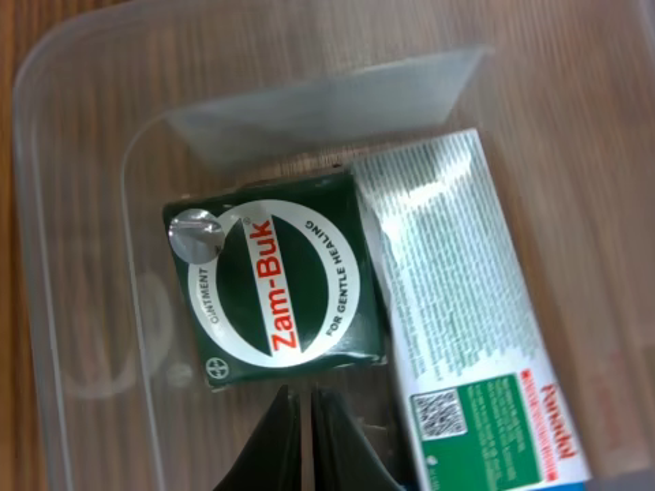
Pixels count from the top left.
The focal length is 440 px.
**which one closer to camera, the spot at 592,366 or the spot at 325,415?**
The spot at 325,415 is the nearer one.

**How far does the spot at 561,373 lie from the point of view of this shot, in inches?**
It's 7.1 inches away.

**does the spot at 100,392 sit further than 10 inches away from the lens
Answer yes or no.**
no

**Give me the range from the camera to the spot at 382,383. [inches]**
6.7 inches from the camera.

**what is distance of the spot at 457,29 to the camera
[inches]**
7.7 inches from the camera.

**Quick one: depth of the spot at 374,371, in inches?**
6.7 inches.

